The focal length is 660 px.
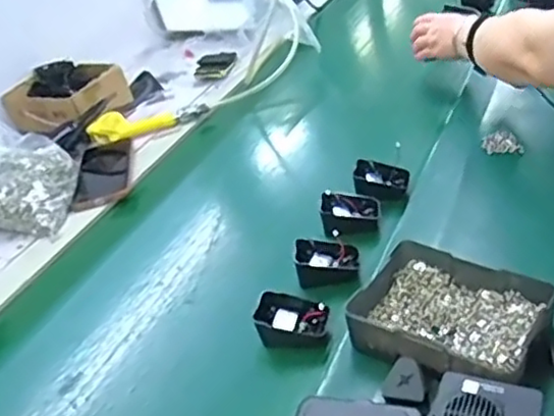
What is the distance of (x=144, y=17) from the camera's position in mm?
1388

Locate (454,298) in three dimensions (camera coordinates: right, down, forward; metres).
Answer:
(0.168, 0.085, 0.603)

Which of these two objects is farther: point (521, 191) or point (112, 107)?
point (112, 107)

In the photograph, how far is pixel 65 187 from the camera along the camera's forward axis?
0.922 meters

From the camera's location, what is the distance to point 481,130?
90.5 centimetres

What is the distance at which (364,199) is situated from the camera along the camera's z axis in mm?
763

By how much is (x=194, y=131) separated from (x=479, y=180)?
48.4 cm

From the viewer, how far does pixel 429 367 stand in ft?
1.787

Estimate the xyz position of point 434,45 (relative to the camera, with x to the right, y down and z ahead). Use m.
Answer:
(0.235, -0.244, 0.955)

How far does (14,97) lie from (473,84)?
0.732 meters

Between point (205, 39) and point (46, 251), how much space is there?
651mm

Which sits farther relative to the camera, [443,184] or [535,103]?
[535,103]

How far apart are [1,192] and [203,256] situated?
0.293 metres

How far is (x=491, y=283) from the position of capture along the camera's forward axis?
0.591m

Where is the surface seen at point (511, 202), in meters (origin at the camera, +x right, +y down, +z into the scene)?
(0.279, -0.006, 0.749)

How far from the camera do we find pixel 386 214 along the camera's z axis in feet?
2.524

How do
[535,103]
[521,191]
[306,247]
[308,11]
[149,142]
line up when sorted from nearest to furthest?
[306,247]
[521,191]
[535,103]
[149,142]
[308,11]

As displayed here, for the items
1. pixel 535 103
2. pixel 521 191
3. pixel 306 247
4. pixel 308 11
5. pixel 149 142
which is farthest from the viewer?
pixel 308 11

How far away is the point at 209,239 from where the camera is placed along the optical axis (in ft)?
2.682

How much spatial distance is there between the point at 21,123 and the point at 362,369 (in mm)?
765

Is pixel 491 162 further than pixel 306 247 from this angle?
Yes

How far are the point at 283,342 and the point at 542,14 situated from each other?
455 millimetres

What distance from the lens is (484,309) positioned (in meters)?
0.579
